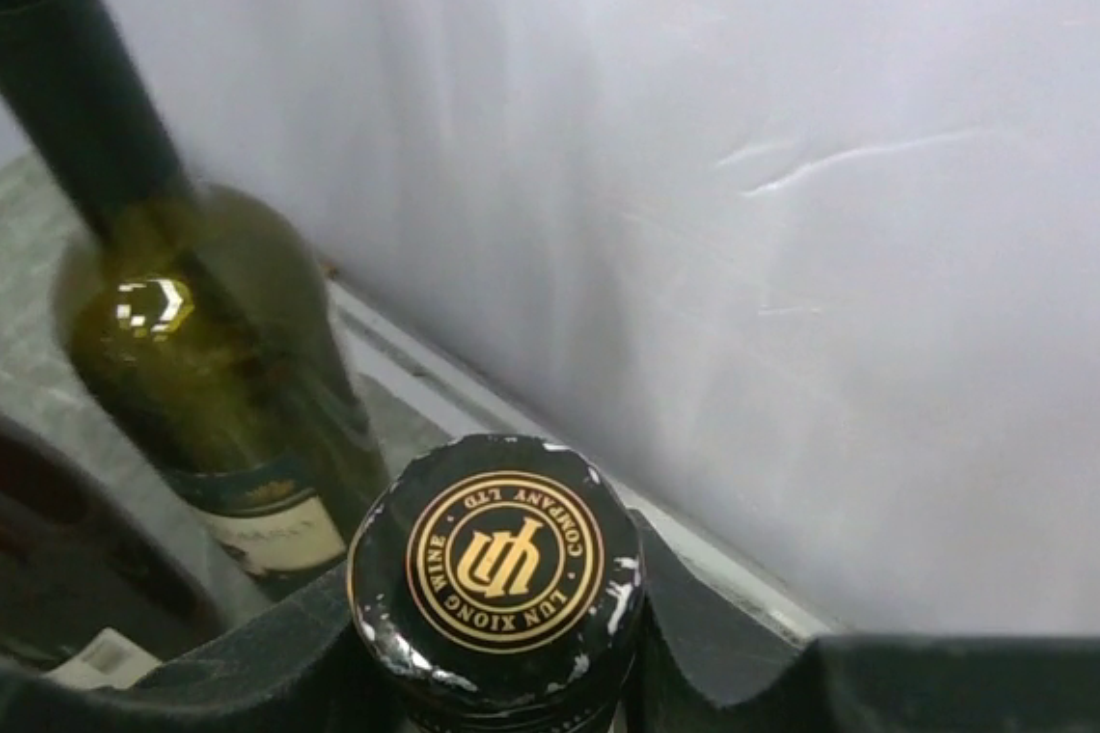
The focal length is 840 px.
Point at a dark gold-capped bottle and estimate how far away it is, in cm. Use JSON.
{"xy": [495, 552], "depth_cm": 8.4}
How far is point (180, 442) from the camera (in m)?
0.238
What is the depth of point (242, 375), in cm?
22.8
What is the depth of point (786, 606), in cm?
40.4
